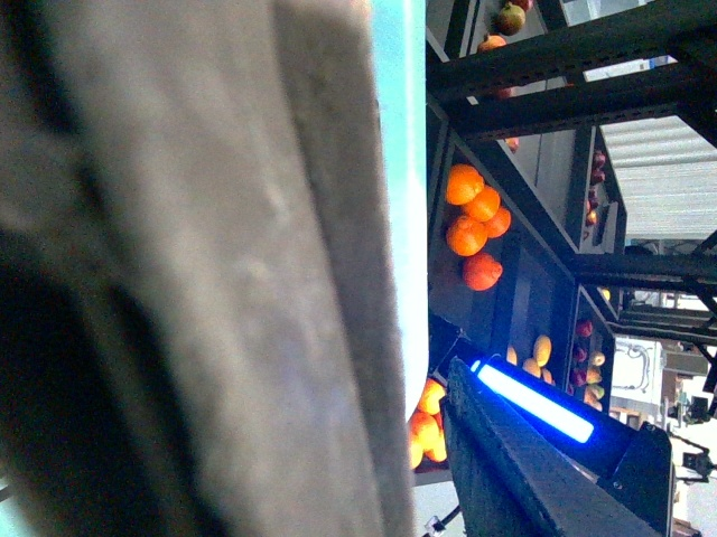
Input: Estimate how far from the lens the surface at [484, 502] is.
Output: 3.3 inches
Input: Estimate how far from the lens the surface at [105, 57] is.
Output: 3.6 inches
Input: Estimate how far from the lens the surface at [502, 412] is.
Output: 3.1 inches
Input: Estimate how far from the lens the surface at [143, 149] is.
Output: 3.8 inches
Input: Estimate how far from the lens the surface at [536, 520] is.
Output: 2.7 inches
